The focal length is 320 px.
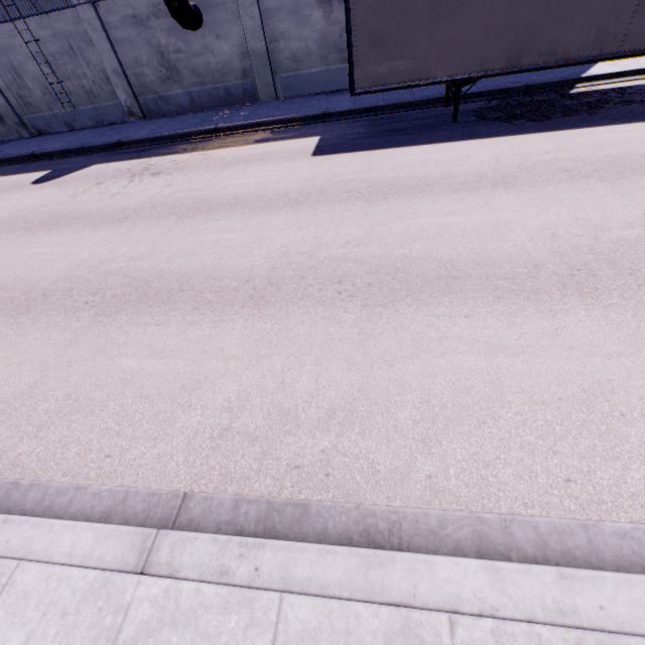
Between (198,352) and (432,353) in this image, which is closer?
(432,353)

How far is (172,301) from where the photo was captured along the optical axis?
5.98 metres

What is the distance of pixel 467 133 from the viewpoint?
1020cm

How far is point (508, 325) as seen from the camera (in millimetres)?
4473

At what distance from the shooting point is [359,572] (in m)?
2.54

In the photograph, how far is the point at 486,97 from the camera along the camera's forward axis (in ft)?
41.4

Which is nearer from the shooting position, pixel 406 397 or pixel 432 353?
pixel 406 397

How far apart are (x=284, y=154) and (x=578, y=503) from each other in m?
11.8

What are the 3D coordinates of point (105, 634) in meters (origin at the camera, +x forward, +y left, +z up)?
(2.51, 1.69, -2.43)

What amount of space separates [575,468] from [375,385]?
211 cm

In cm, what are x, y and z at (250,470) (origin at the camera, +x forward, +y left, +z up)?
(354, 79, -162)

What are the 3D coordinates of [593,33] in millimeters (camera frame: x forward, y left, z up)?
(9086, -7624, 8135)

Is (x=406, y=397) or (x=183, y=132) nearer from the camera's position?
(x=406, y=397)

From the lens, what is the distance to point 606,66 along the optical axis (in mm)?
12680

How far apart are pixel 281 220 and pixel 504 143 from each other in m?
6.85

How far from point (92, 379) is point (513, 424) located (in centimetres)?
570

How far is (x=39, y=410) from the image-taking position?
456 centimetres

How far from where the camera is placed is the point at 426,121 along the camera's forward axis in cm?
1170

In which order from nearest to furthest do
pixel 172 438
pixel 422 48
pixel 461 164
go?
pixel 172 438 → pixel 461 164 → pixel 422 48

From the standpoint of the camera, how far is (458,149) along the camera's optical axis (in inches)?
368

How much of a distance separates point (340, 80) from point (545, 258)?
53.6 ft

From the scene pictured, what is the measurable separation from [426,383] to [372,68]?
10.9 meters

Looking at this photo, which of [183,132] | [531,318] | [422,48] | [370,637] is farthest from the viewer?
[183,132]
